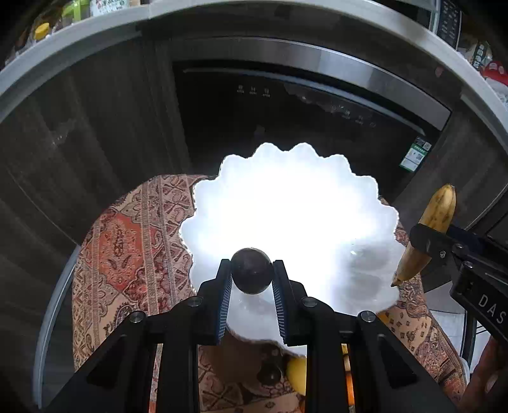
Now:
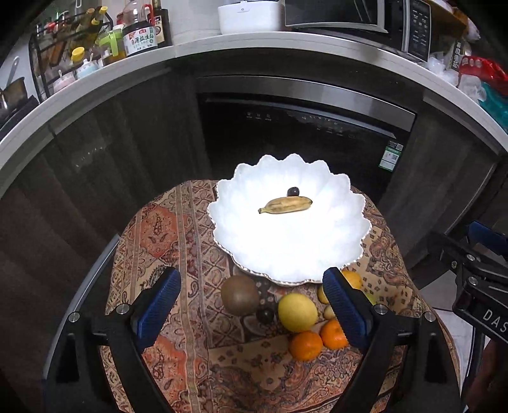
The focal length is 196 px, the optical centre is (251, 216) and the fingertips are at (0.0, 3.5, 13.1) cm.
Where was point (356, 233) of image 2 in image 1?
[386, 262]
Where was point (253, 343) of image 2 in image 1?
[254, 404]
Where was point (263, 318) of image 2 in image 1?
[266, 380]
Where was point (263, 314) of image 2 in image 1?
[269, 378]
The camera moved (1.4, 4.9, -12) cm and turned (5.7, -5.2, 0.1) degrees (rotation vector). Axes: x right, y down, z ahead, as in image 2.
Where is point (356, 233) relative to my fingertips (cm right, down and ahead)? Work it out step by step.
Match in image 1: (386, 262)
Lens distortion: too large to triangulate
Depth: about 30.7 cm
Right of the camera: about 18.5 cm
Down from the camera: about 3.2 cm
Offset = (right, down, depth) - fingertips = (18.5, 3.2, 30.7) - (0.0, 3.5, 13.1) = (18.5, -0.3, 17.6) cm
Would closing now pinch that exact spot? no
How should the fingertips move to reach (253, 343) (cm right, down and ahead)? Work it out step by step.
Match in image 1: (254, 404)
Lens distortion: too large to triangulate
Depth: about 24.7 cm
Right of the camera: about 0.3 cm
Down from the camera: about 19.1 cm
Offset = (right, down, depth) - fingertips = (0.3, 19.1, 24.7) - (0.0, 3.5, 13.1) = (0.3, 15.6, 11.6) cm
Would closing now pinch that exact spot? no
